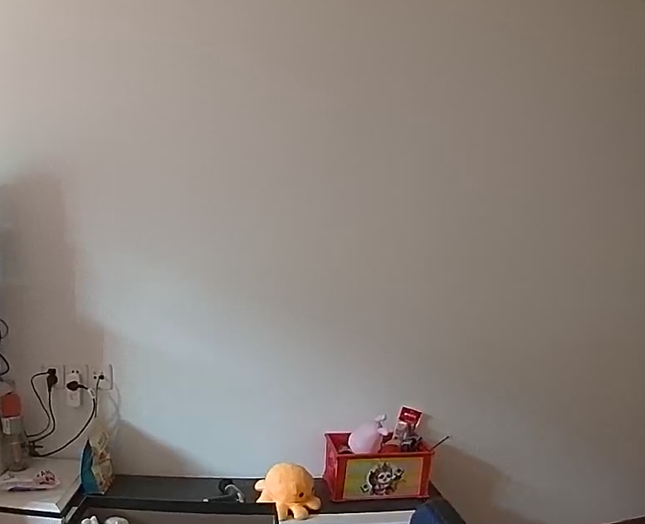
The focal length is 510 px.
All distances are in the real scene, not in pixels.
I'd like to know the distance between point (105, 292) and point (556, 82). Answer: 198.2 centimeters
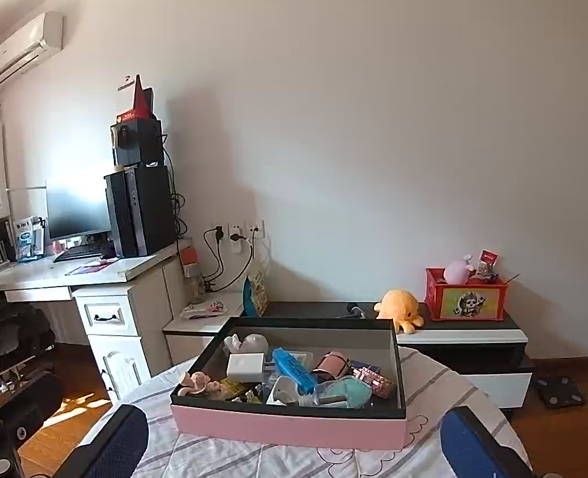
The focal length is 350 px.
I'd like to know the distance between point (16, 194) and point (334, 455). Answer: 252.5 centimeters
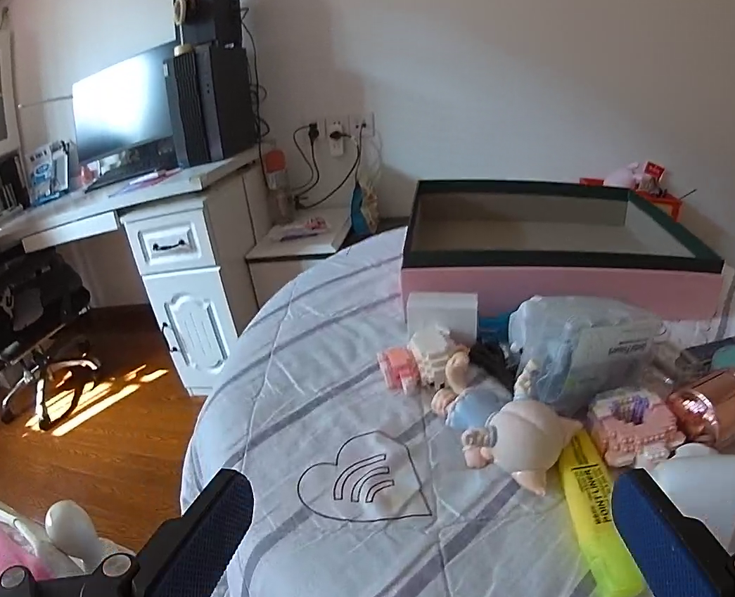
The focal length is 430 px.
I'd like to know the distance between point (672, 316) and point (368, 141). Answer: 130.9 centimeters
